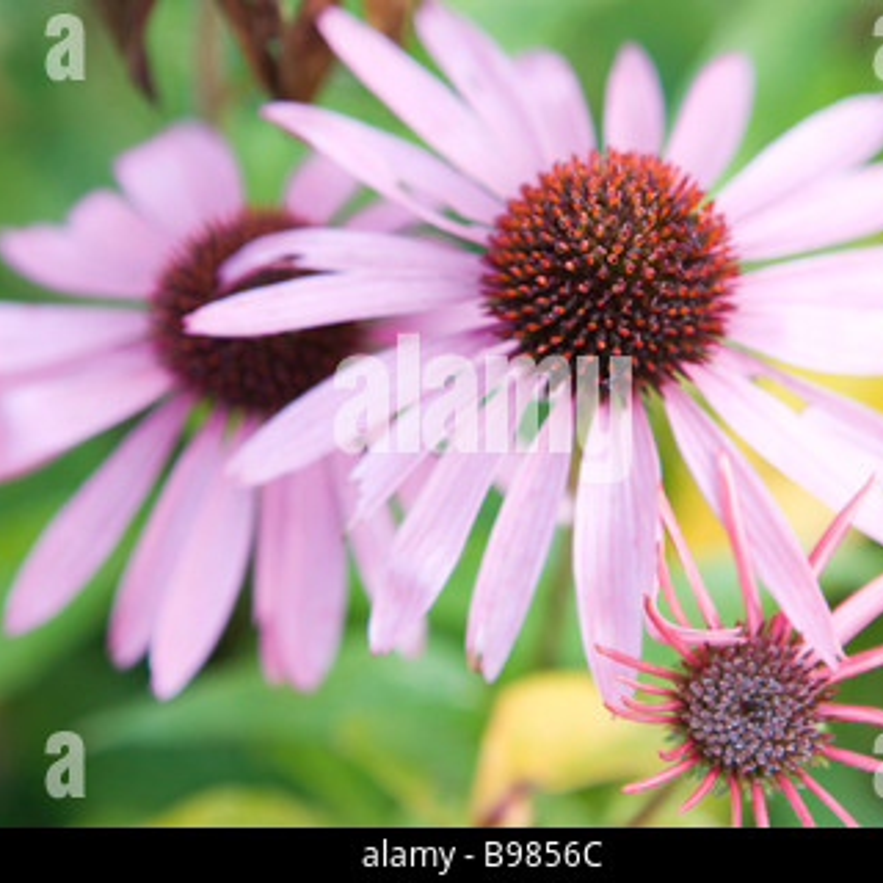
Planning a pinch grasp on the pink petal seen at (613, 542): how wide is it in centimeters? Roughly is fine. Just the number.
1
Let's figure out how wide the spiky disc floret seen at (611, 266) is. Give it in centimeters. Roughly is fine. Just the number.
3
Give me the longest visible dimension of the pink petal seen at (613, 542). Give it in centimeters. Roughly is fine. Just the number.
4
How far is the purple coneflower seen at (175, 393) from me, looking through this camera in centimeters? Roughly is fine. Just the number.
26
